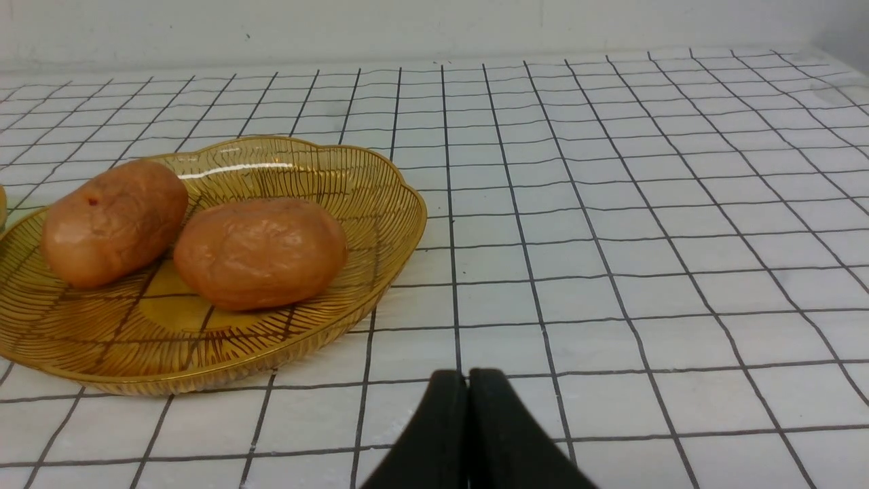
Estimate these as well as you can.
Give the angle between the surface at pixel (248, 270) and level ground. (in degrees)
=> 66
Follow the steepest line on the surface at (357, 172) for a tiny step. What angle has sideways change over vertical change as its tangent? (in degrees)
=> 28
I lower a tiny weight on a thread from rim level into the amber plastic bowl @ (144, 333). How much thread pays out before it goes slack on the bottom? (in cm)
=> 4
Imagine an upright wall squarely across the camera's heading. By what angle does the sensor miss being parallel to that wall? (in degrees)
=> 34
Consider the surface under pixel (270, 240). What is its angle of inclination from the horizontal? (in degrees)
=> 44
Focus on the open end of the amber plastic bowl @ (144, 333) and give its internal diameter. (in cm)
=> 23
